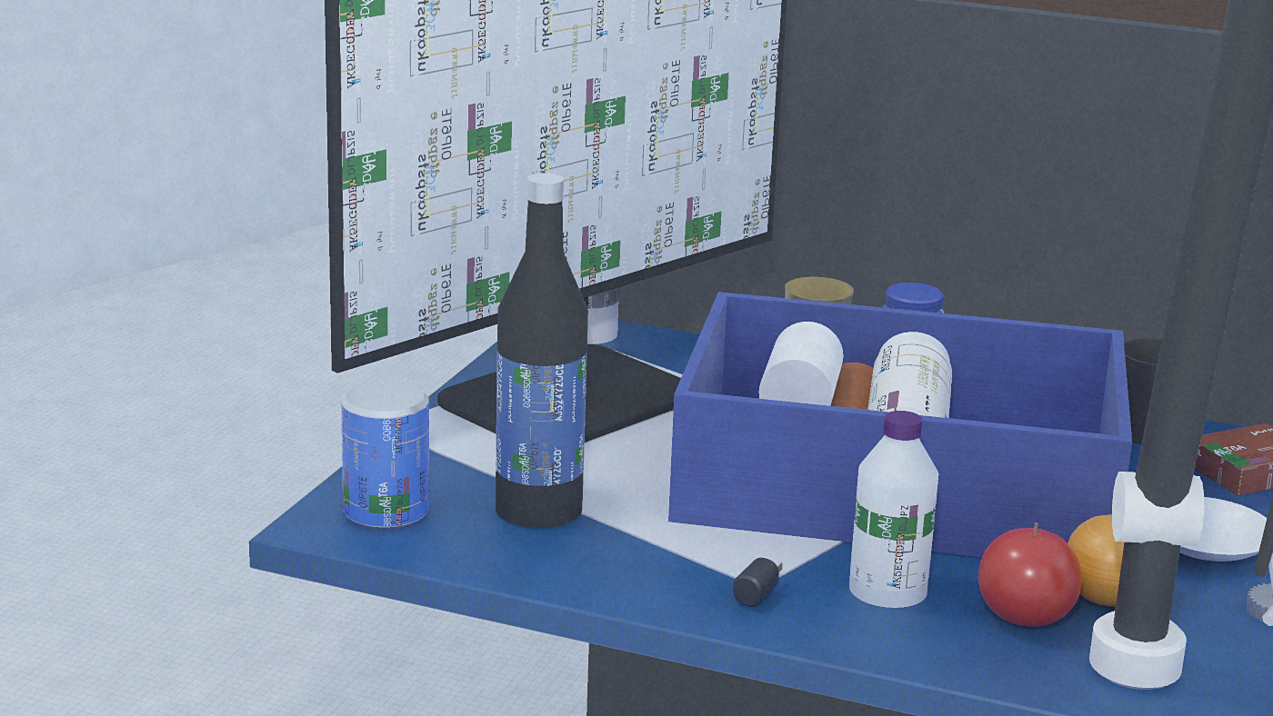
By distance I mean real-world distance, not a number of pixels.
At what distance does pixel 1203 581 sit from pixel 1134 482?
0.827ft

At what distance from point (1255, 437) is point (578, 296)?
0.676 m

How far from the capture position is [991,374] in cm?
201.5

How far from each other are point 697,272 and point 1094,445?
0.812m

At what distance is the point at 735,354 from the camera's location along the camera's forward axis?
2.054 metres

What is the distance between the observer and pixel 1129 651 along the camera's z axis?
160.7 cm

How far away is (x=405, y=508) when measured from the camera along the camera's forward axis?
1817 mm

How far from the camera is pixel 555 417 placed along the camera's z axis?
1.795 metres

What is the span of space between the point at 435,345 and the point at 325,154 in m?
0.822

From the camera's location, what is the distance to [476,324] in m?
1.965

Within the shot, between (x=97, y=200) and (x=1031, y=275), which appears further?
(x=97, y=200)

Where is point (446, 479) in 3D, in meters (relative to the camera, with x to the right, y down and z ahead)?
(-0.170, 0.109, 1.919)

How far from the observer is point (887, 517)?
1.696 m

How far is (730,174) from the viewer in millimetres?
2160

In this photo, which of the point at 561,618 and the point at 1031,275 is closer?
the point at 561,618

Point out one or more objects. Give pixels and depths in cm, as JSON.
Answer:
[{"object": "box", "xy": [1238, 458], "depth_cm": 195.6}, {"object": "bottle", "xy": [541, 373], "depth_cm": 177.8}]

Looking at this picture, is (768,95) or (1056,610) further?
(768,95)

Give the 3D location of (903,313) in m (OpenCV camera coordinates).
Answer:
(0.251, -0.042, 2.009)
